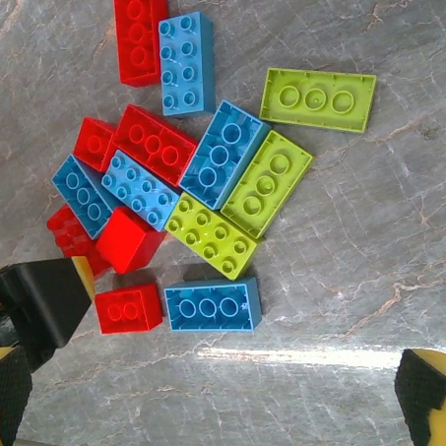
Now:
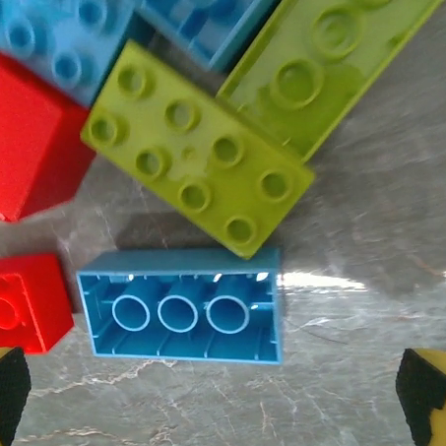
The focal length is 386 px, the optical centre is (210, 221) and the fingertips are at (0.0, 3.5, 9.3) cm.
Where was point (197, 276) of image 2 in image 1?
[214, 288]
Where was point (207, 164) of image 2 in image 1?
[213, 238]
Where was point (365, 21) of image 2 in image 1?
[278, 178]
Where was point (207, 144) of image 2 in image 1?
[213, 229]
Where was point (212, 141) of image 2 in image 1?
[214, 228]
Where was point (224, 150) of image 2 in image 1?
[220, 231]
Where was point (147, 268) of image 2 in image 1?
[194, 286]
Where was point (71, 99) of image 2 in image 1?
[153, 228]
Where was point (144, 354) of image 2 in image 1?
[193, 328]
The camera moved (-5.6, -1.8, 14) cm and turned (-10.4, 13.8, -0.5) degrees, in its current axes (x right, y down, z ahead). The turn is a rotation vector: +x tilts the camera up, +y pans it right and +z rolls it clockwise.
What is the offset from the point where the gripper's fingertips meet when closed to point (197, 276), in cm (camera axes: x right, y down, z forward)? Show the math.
Same point in image 1: (214, 288)
Lens distortion: small
With the camera's turn undone = (214, 288) rotated by (10.4, -13.8, 0.5) degrees = (120, 217)
Shift in x = 120 - 197 = -77 px
Pixels from centre = 120 - 210 = -90 px
Depth = (focal length × move right - pixels from centre × move ahead) / shift = (386 × (-5.6) - (-90) × 14) / (-77) = (-2161.6 - (-1260)) / (-77) = -901.6 / (-77) = 11.7 cm
Right of the camera = (x - centre x) × depth / focal length = (197 - 210) × 11.7 / 386 = -0.4 cm
Down from the camera = (y - centre y) × depth / focal length = (276 - 221) × 11.7 / 386 = 1.7 cm
From the fingertips = (right, down, depth) - fingertips = (-0.4, 1.7, 11.7) - (0.0, 3.5, 9.3) = (-0.4, -1.8, 2.4) cm
If I closed now, would that point be between the fingertips? no
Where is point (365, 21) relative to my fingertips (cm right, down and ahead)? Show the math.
Same point in image 1: (278, 178)
Lens distortion: small
With the camera's turn undone = (278, 178) rotated by (10.4, -13.8, 0.5) degrees = (186, 106)
Shift in x = 186 - 365 = -179 px
Pixels from centre = 186 - 210 = -24 px
Depth = (focal length × move right - pixels from centre × move ahead) / shift = (386 × (-5.6) - (-24) × 14) / (-179) = (-2161.6 - (-336)) / (-179) = -1825.6 / (-179) = 10.2 cm
Right of the camera = (x - centre x) × depth / focal length = (365 - 210) × 10.2 / 386 = 4.1 cm
Down from the camera = (y - centre y) × depth / focal length = (21 - 221) × 10.2 / 386 = -5.3 cm
From the fingertips = (right, down, depth) - fingertips = (4.1, -5.3, 10.2) - (0.0, 3.5, 9.3) = (4.1, -8.8, 0.9) cm
If I closed now, would that point be between the fingertips? no
